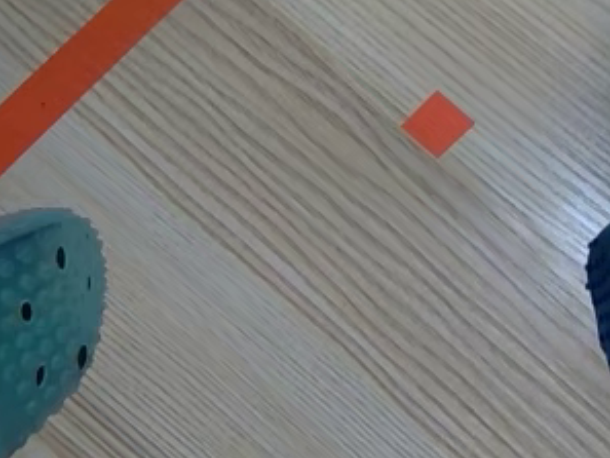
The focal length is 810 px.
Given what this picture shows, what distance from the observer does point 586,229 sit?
29.4cm

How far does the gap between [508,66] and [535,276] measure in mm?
84

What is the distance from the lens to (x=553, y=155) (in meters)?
0.30

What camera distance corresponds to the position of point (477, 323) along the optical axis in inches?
11.40

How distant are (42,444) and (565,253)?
0.20 metres

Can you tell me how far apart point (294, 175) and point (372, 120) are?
0.04 m

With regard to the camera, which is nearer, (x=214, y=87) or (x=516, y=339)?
(x=516, y=339)

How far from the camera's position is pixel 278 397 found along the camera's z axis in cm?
28.9

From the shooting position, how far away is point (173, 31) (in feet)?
1.05

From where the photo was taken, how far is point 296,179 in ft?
1.00

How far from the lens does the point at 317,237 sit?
0.985 feet

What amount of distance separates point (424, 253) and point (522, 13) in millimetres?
106

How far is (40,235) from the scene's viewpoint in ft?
0.37

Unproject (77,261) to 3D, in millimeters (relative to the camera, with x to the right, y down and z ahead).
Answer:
(-33, 5, 123)

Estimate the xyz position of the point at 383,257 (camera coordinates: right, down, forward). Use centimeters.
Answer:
(2.9, 1.1, 29.7)

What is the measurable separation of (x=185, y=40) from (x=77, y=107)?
0.158 feet

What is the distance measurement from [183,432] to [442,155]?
137 mm

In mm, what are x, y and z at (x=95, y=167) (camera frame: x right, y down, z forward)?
(-76, -23, 311)

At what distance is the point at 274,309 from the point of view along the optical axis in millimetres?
296
